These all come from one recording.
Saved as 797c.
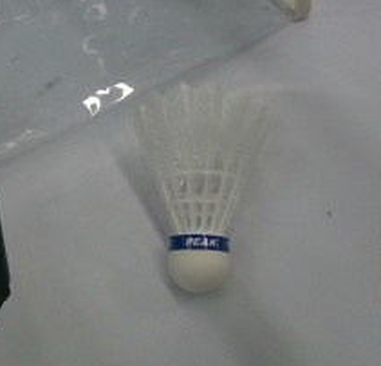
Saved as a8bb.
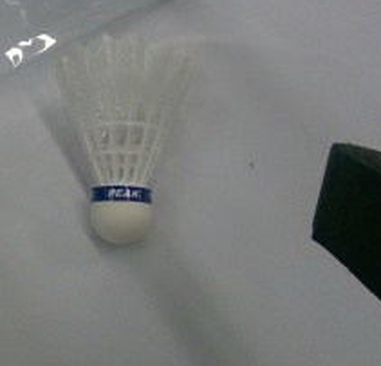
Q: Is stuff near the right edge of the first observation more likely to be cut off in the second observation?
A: no
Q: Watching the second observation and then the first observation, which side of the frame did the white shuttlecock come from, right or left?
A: left
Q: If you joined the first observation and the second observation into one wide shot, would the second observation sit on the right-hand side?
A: yes
